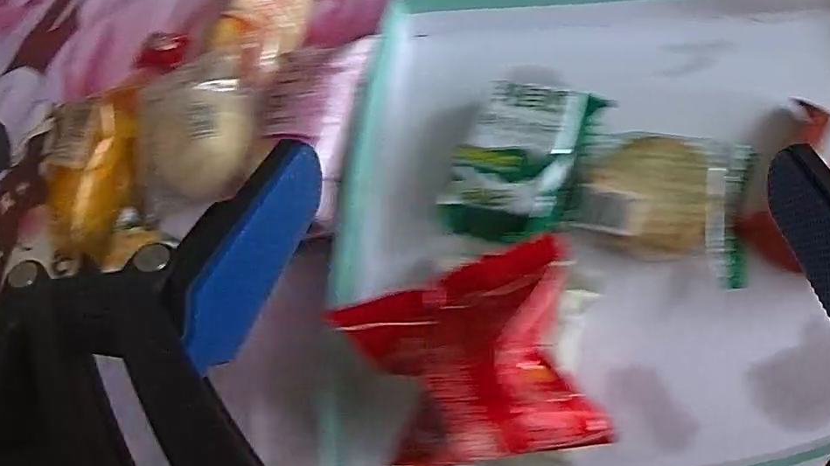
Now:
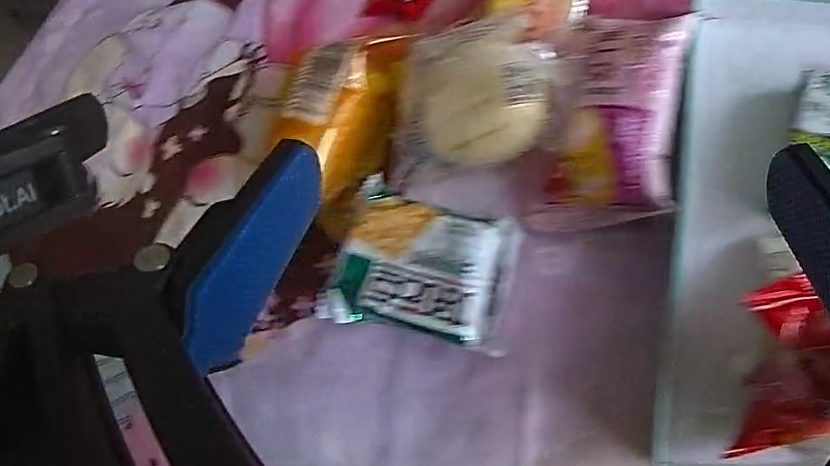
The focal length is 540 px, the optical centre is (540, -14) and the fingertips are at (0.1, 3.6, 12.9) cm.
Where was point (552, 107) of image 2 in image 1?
[241, 138]
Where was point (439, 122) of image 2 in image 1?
[163, 160]
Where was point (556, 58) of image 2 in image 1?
[237, 93]
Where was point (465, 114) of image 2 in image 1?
[175, 150]
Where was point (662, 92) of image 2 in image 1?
[330, 118]
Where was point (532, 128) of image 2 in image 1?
[229, 159]
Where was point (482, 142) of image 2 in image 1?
[194, 174]
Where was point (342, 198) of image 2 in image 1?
[95, 231]
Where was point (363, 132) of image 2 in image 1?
[115, 173]
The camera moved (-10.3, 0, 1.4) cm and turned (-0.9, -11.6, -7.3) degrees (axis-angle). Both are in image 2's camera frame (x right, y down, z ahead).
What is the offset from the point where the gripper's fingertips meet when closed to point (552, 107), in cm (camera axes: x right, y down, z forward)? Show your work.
Match in image 1: (241, 138)
Lens distortion: too large to triangulate
Estimated depth ~ 22.1 cm
Right of the camera = (x - centre x) * depth / focal length = (552 - 540) * 22.1 / 540 = 0.5 cm
Down from the camera = (y - centre y) * depth / focal length = (107 - (-14)) * 22.1 / 540 = 5.0 cm
From the fingertips = (right, down, depth) - fingertips = (0.5, 5.0, 22.1) - (0.1, 3.6, 12.9) = (0.4, 1.4, 9.2) cm
Between the fingers? no
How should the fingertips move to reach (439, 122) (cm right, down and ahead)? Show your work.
Match in image 1: (163, 160)
Lens distortion: too large to triangulate
Estimated depth ~ 22.0 cm
Right of the camera ~ -4.3 cm
Down from the camera ~ 5.8 cm
From the fingertips = (right, down, depth) - fingertips = (-4.3, 5.8, 22.0) - (0.1, 3.6, 12.9) = (-4.4, 2.2, 9.1) cm
Between the fingers? no
